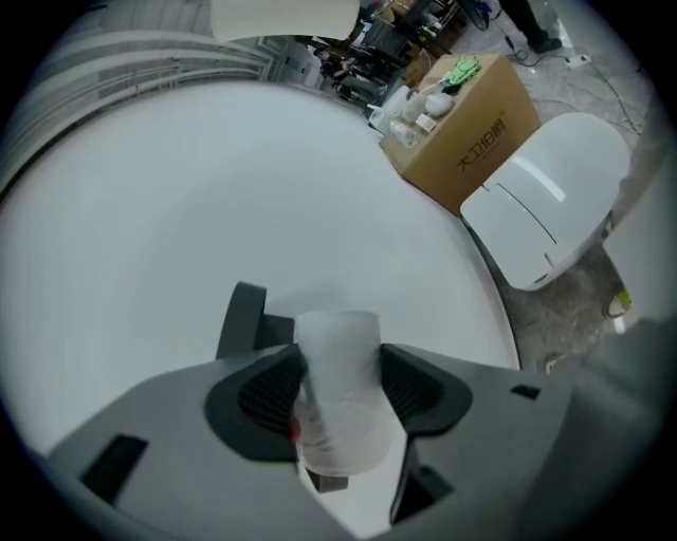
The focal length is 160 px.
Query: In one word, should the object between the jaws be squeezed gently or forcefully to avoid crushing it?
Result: Gently
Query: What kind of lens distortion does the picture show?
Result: Curved, fisheye-style distortion
Query: So how far away from us is point (467, 174) in this picture? (in inches) No need to be exact.
Result: Around 24 inches.
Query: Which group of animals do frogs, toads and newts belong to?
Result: Amphibians
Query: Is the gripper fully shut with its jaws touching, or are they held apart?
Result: The jaws are held apart, with a white cylindrical object between them.
